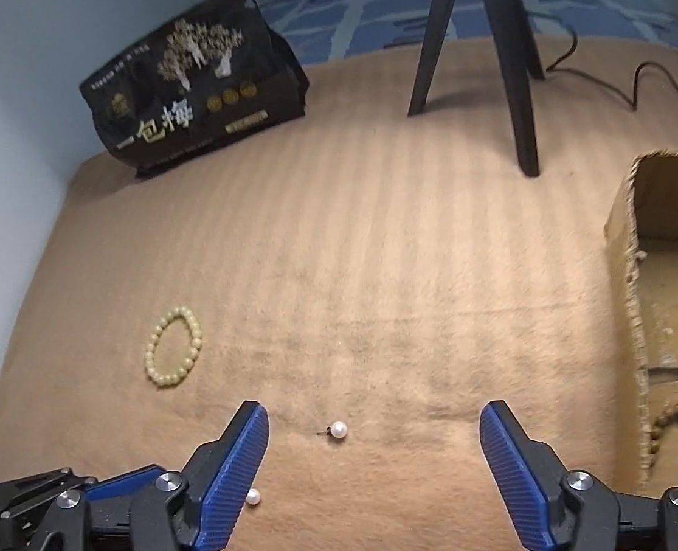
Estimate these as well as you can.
Please compute the straight-line distance between the surface at [636, 308] and the pearl earring located at [338, 429]. Answer: about 6 inches
How far would I have to move to get from the cardboard box located at [633, 281] to the surface at [483, 134] in a straight line? Answer: about 7 inches
how far is the surface at [554, 306] from the surface at [622, 472] in real life Answer: about 4 inches
Is the cardboard box located at [633, 281] less than 2 inches from the camera? Answer yes or no. Answer: no
Is the pearl earring located at [338, 429] less than 20 inches out from the lens? Answer yes or no. Answer: yes
How much distance separates the camera from the surface at [554, 306]? Answer: about 7 inches
